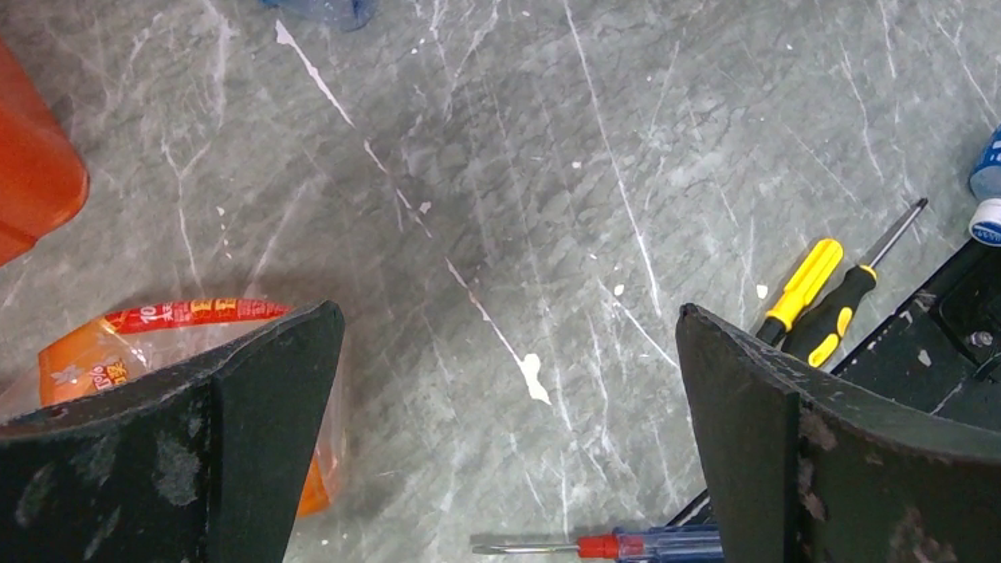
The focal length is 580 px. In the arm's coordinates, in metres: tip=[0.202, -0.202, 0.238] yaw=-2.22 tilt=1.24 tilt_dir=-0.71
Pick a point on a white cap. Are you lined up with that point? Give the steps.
White cap: pixel (1000, 217)
Where the gripper would land if it went straight down: (454, 394)
Offset right in the image ≈ 0.387 m
Offset up in the image ≈ 0.133 m
Image right, in the arm's axes = (cos(yaw), sin(yaw)) = (cos(-2.22), sin(-2.22)) = (-0.605, -0.797)
Image up, in the arm's axes = (-sin(yaw), cos(yaw)) = (0.797, -0.605)
Move = offset right × image right + offset up × image up = 0.387 × (-0.605, -0.797) + 0.133 × (0.797, -0.605) = (-0.128, -0.389) m
Goal = tip + move = (0.202, -0.202) + (-0.128, -0.389) = (0.074, -0.591) m
Distance to move = √((-0.128)² + (-0.389)²) = 0.410 m
Lined up (within 0.02 m)? 0.410 ≥ 0.02, so no
